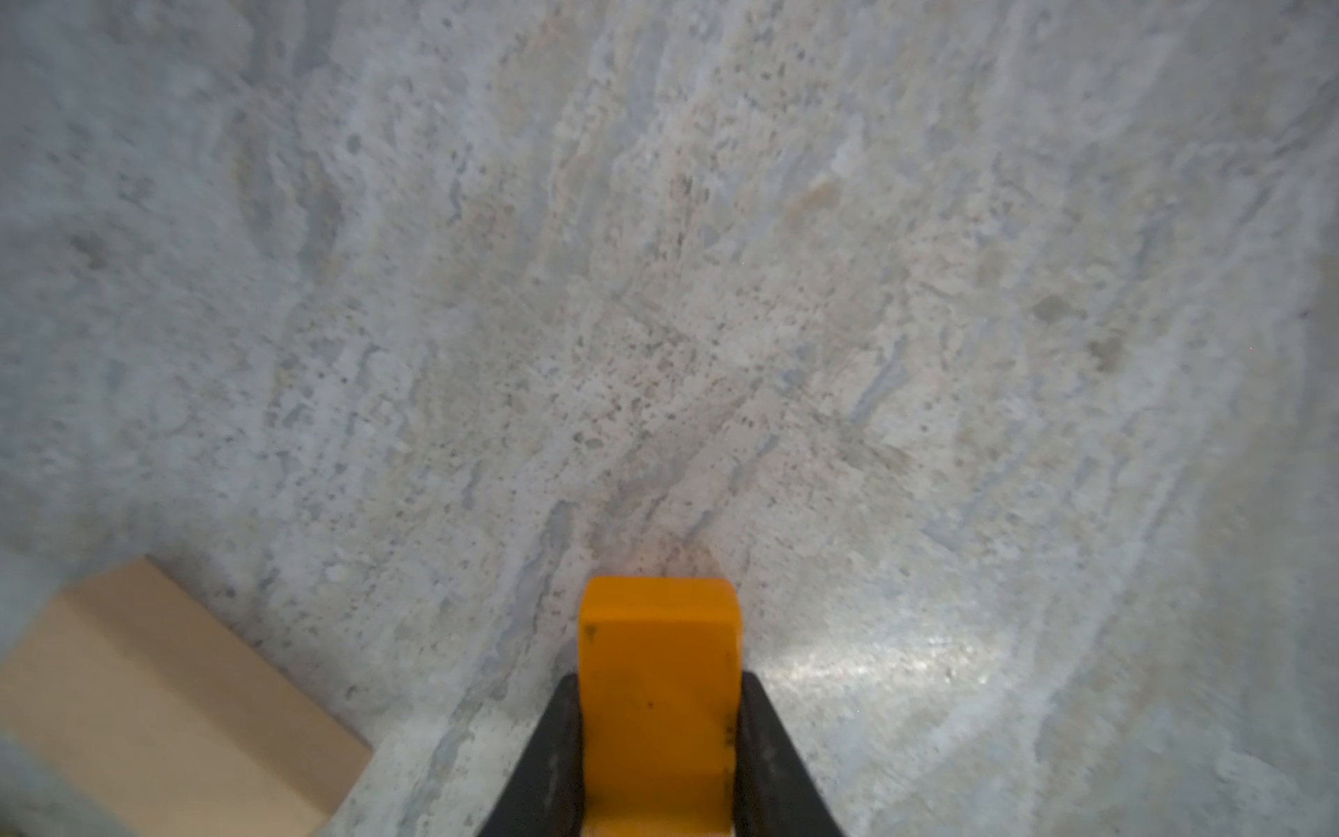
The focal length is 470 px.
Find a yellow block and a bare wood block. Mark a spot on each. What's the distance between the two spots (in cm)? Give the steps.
Yellow block: pixel (662, 629), depth ≈ 7.8 cm
Bare wood block: pixel (141, 699), depth ≈ 8.0 cm
Offset across the image ≈ 9.1 cm
Depth offset = 8.0 - 7.8 = 0.2 cm
Straight-line distance = √(offset across the image² + depth offset²) = √(9.1² + 0.2²) = 9.1 cm
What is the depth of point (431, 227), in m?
0.081
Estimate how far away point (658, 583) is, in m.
0.086
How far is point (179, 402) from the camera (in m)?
0.086
